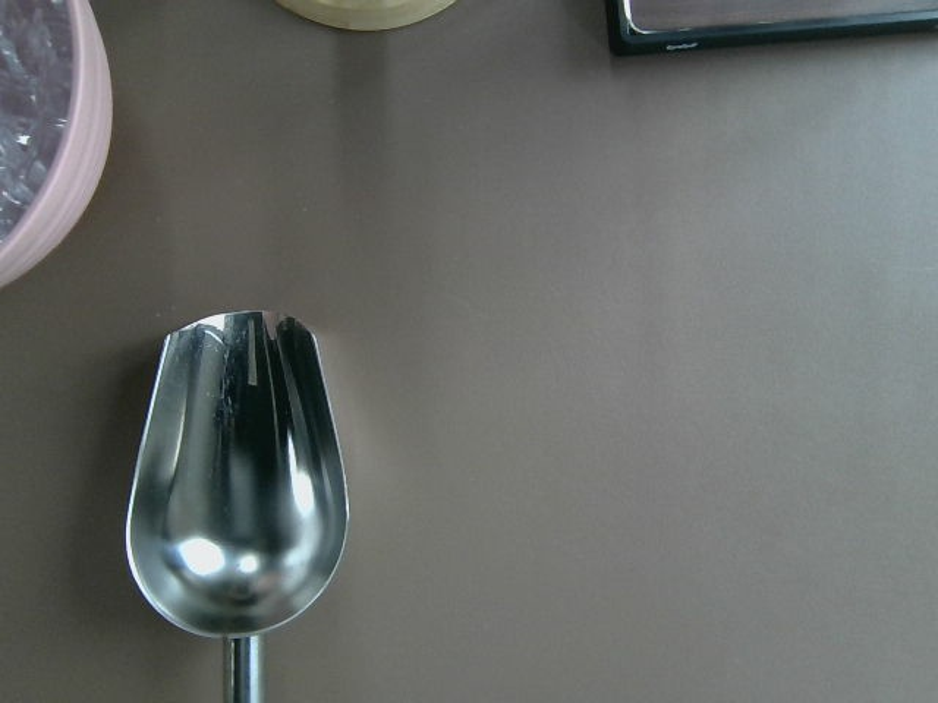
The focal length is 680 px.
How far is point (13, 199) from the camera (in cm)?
27.7
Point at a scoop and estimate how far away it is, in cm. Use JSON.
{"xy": [239, 504], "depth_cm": 31.8}
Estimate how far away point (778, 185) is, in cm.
35.5
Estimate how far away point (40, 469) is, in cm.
33.3
